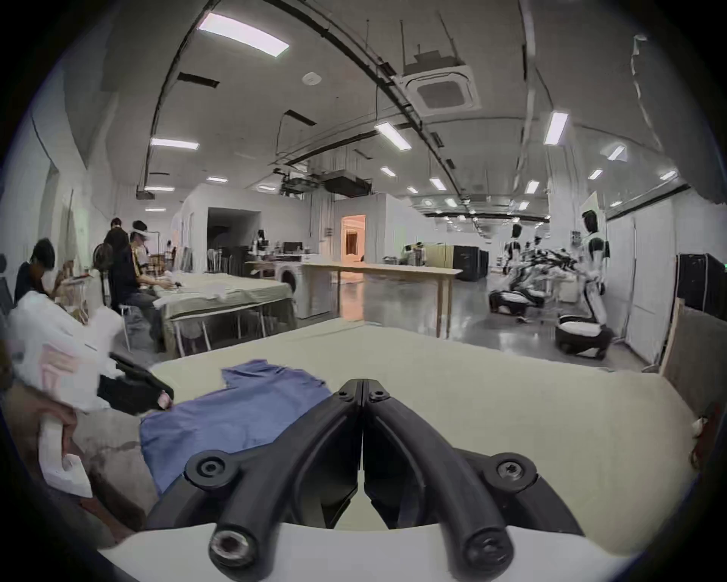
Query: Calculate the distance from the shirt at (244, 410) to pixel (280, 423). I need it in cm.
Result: 11.5
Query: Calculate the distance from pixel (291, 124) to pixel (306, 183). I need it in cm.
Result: 234.4
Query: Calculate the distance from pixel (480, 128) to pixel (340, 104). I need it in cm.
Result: 423.0
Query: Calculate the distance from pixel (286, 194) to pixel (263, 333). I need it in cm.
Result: 706.4
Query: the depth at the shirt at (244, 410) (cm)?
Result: 45.3
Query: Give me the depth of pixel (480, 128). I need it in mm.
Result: 4707
